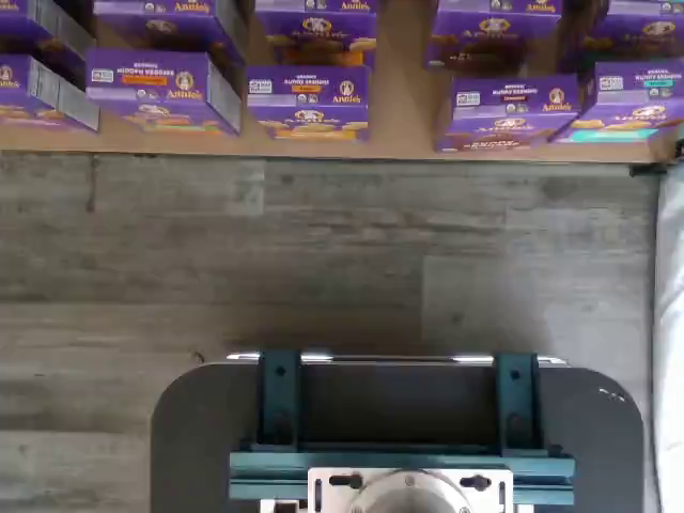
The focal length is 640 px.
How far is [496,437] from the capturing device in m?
0.648

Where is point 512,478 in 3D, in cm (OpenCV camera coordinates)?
(14.1, 18.3, 56.6)

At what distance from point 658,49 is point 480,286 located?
394mm

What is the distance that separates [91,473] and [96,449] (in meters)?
0.039

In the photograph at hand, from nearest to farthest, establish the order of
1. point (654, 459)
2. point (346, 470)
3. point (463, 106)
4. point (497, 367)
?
point (346, 470), point (497, 367), point (463, 106), point (654, 459)

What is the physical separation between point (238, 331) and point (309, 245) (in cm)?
17.3

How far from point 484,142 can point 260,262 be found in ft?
1.250

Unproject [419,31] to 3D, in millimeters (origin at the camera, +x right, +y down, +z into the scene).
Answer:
(96, -331, 906)

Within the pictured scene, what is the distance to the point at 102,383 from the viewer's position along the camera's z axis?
3.292 ft

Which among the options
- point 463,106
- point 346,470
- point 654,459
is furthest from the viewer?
point 654,459

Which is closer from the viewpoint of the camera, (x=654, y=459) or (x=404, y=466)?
(x=404, y=466)

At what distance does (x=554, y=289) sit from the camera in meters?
0.975

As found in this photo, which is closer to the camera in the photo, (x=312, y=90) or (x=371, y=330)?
(x=312, y=90)

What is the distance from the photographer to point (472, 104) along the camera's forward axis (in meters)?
0.713

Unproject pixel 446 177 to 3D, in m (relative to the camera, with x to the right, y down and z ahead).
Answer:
(0.145, -0.138, 0.983)

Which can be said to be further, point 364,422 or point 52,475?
point 52,475

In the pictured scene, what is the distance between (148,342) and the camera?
1.001 metres

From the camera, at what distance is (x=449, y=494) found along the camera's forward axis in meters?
0.550

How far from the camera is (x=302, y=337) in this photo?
3.255 feet

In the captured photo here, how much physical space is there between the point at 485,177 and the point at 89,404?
2.305 feet

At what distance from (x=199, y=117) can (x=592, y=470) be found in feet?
1.962

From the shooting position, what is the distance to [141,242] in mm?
1001

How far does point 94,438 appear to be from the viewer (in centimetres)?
100.4
